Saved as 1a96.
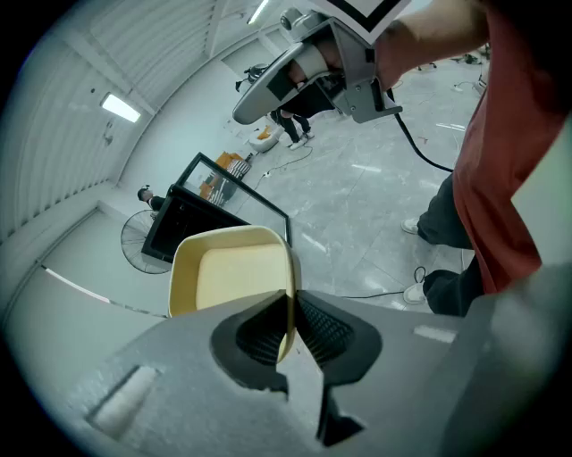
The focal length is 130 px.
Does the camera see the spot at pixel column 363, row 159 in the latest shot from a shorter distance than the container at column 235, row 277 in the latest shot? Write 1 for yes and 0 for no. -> 0
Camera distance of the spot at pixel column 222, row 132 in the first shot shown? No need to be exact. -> 9 feet.
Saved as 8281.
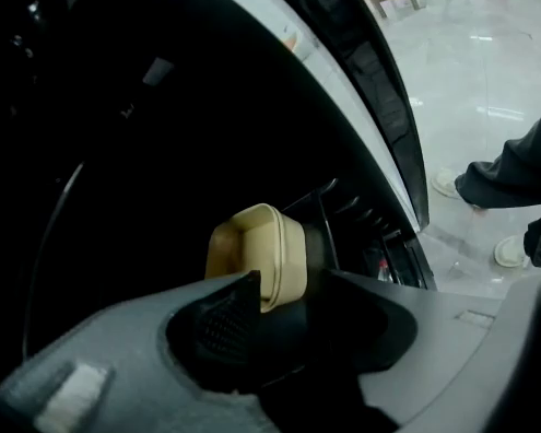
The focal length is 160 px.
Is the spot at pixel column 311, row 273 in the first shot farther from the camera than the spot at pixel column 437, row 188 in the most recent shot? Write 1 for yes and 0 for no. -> 1
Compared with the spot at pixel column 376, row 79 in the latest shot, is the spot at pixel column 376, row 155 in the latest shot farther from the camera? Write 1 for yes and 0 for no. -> 1
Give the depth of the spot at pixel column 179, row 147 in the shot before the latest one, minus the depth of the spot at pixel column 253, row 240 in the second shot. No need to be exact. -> 7 feet.
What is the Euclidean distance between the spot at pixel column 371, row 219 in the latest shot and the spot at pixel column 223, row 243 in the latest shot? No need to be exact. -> 1 foot.
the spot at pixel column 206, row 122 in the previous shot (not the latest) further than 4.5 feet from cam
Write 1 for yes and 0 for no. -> 1
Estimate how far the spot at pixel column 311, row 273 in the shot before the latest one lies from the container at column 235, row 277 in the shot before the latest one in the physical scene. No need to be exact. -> 3 feet.
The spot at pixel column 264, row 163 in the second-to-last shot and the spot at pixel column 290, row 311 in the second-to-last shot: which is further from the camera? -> The spot at pixel column 264, row 163 in the second-to-last shot.
